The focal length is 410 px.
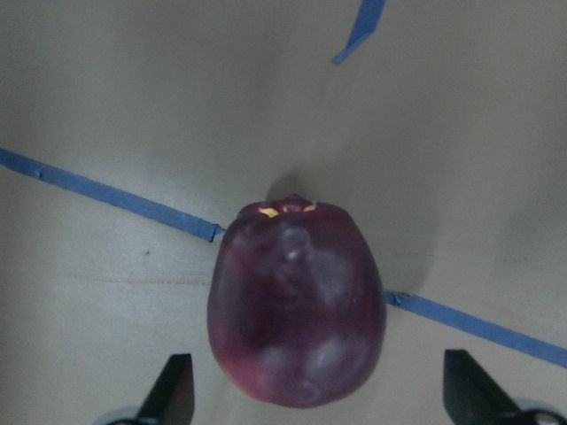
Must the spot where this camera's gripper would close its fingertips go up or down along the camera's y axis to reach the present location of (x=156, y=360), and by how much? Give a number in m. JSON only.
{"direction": "down", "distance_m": 0.029}

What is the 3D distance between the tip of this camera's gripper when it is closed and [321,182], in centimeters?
8.4

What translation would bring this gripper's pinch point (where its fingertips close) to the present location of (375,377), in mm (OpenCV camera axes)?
(37, 33, 66)

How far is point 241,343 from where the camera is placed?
0.155 meters

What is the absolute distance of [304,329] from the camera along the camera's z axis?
5.95 inches

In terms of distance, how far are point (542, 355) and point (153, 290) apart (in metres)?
0.209

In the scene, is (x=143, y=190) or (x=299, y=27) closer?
(x=299, y=27)

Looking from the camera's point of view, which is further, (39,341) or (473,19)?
(39,341)

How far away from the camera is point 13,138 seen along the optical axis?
8.55 inches

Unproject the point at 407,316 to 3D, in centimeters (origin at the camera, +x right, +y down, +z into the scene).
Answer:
(6.3, 5.4, 21.5)

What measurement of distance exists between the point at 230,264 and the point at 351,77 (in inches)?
3.98

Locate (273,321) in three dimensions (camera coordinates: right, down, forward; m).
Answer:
(-0.004, 0.040, 0.152)

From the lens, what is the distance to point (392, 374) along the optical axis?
0.224 m

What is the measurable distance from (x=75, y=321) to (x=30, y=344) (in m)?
0.037

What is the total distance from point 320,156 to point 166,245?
9.5 centimetres

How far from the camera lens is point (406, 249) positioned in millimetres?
206

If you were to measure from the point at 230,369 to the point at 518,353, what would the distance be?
15.2 centimetres

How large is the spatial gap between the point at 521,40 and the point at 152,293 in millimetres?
219

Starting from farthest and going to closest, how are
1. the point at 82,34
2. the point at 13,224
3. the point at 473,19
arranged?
the point at 13,224
the point at 82,34
the point at 473,19

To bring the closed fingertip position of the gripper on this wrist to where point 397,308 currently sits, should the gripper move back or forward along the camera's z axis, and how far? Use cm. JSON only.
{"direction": "forward", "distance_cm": 5.4}

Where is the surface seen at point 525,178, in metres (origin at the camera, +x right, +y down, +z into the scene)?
(0.112, -0.016, 0.192)

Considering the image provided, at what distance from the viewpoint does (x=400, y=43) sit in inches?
7.24

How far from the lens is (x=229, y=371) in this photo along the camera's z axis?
6.38 inches

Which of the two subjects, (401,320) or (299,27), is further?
(401,320)

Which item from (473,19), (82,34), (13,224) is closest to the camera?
(473,19)

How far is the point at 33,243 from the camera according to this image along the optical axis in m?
0.231

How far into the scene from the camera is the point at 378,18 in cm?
18.2
